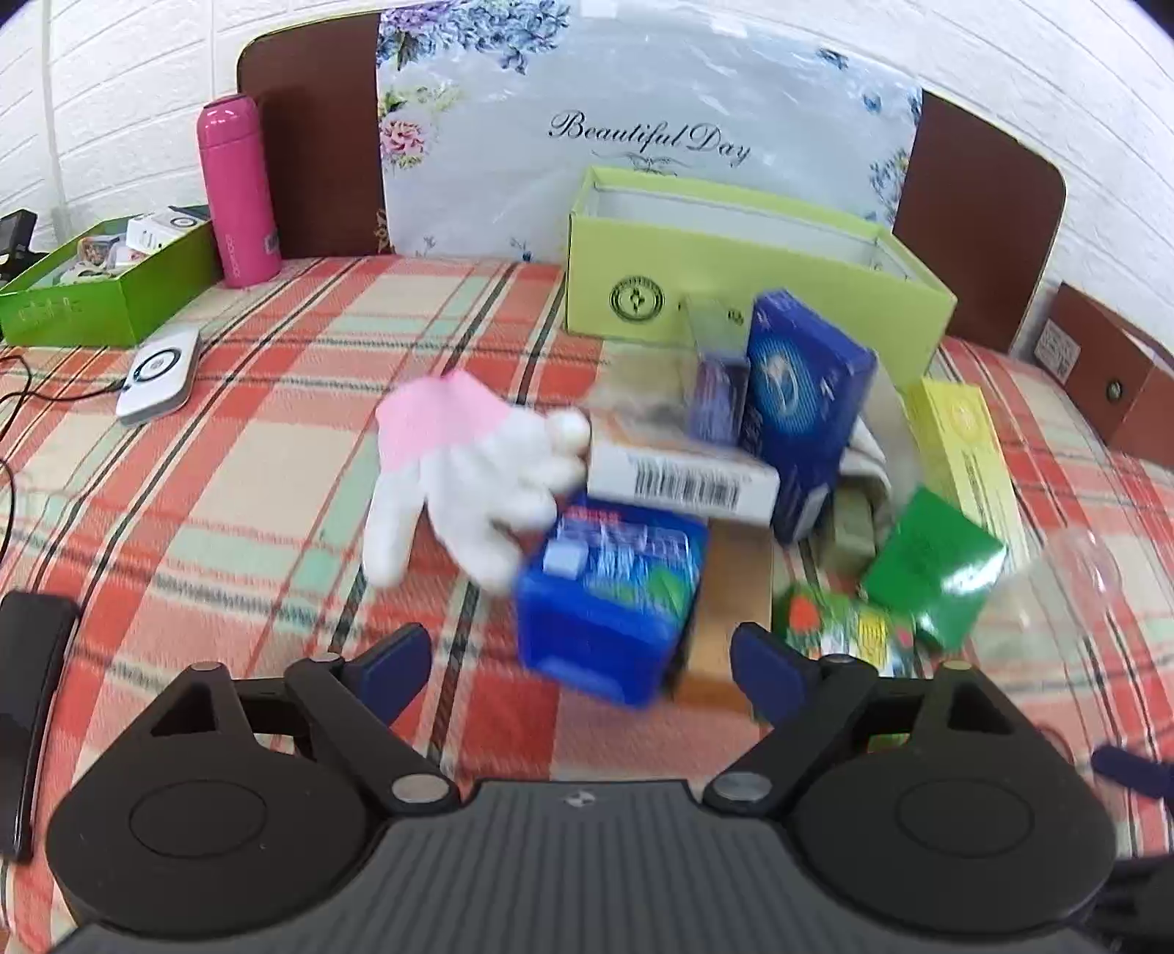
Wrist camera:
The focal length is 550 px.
Q: Suppose a light puff of air blows the blue packet at pixel [612, 594] slightly toward the camera's right. Do the blue packet at pixel [612, 594] and the pink bottle at pixel [237, 188] end up closer together or further apart?
A: Further apart.
Q: Is it false that the yellow box at pixel [961, 448] sits left of the photo's centre?
A: Yes.
Q: Which direction should a lid resting on the pink bottle at pixel [237, 188] be shifted in the image to cover the blue packet at pixel [612, 594] instead, right or left?
A: Right.
